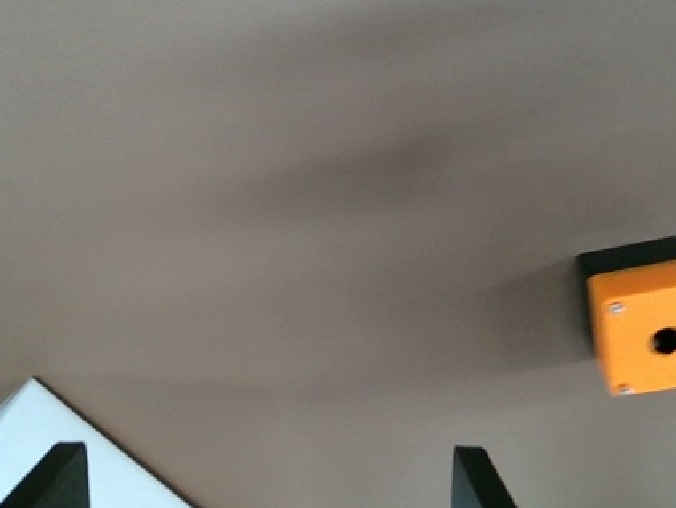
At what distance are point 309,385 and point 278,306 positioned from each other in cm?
8.0

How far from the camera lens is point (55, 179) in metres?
0.447

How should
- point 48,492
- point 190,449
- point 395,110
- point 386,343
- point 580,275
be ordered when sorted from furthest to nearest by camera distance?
point 190,449 > point 386,343 > point 580,275 > point 395,110 > point 48,492

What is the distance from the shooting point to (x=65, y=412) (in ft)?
1.768

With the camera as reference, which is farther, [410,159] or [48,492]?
[410,159]

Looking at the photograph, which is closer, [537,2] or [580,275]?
[537,2]

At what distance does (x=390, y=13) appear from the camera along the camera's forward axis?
0.381 m

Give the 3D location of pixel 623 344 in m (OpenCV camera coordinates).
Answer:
(0.184, 0.058, 0.407)

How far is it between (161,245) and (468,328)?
0.799 ft

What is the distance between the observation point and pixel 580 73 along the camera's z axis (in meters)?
0.392

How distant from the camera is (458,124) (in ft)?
1.351

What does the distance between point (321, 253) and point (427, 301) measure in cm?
8.9

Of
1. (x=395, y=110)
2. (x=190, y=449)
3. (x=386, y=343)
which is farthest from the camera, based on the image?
(x=190, y=449)

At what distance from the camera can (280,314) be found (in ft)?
1.609

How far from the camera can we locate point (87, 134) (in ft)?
1.408

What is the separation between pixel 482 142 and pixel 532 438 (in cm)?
26.6

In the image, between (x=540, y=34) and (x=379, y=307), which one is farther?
(x=379, y=307)

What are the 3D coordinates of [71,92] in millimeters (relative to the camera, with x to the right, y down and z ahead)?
(-183, -111, 416)

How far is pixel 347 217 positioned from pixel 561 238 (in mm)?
152

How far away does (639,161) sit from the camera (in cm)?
41.7

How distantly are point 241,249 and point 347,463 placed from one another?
0.746ft

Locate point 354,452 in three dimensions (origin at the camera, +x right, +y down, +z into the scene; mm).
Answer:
(14, 175, 553)

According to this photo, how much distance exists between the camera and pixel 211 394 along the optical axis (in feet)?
1.748
